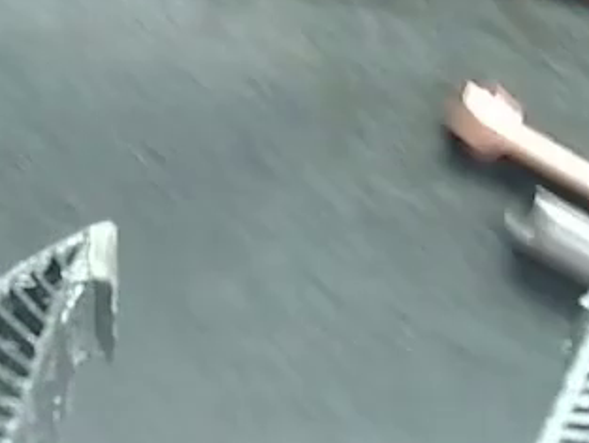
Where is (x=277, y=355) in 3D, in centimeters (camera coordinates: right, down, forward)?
(-0.5, 3.5, 23.2)

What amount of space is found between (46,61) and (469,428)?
0.507ft

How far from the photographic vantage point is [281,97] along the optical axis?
0.238 m

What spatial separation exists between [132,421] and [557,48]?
0.167 meters

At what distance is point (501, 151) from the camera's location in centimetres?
25.4

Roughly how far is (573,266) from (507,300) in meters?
0.021

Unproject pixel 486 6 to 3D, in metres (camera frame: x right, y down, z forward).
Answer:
(0.058, -0.065, 0.262)

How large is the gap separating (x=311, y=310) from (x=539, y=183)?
0.263 feet

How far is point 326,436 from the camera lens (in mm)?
240

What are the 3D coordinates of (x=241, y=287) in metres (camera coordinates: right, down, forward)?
(-0.014, 0.017, 0.230)

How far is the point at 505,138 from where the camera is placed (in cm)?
24.9

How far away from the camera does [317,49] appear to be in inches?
9.56

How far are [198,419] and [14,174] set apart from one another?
7.9 centimetres

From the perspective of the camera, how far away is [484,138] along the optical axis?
25.2 centimetres

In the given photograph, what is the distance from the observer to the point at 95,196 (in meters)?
0.220

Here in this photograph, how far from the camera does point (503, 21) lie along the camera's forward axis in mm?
264

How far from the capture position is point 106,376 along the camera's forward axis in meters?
0.218

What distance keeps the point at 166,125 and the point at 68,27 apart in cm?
3.8
